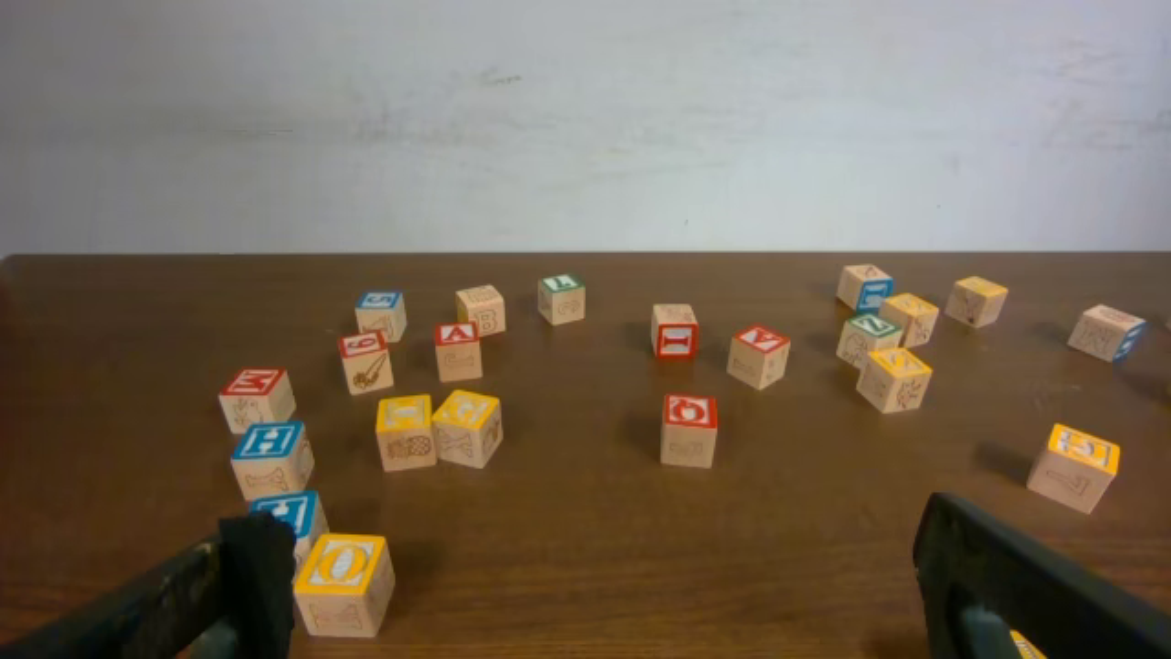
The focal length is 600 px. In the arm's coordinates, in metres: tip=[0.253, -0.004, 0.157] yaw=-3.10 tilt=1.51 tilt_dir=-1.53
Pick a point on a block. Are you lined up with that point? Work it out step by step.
Block: pixel (1074, 467)
Where the gripper would land if lowered vertically: below the image
Gap right in the image ≈ 0.271 m
Gap up in the image ≈ 0.178 m
Image right, in the arm's axes = (cos(yaw), sin(yaw)) = (cos(-3.10), sin(-3.10)) = (-0.999, -0.042)
Image up, in the arm's axes = (-sin(yaw), cos(yaw)) = (0.042, -0.999)
Move = gap right × image right + gap up × image up = 0.271 × (-0.999, -0.042) + 0.178 × (0.042, -0.999) = (-0.263, -0.189) m
Target = tip + move = (0.253, -0.004) + (-0.263, -0.189) = (-0.010, -0.193) m
Distance to move = √((-0.263)² + (-0.189)²) = 0.324 m
Lined up (within 0.02 m)? 0.324 ≥ 0.02, so no
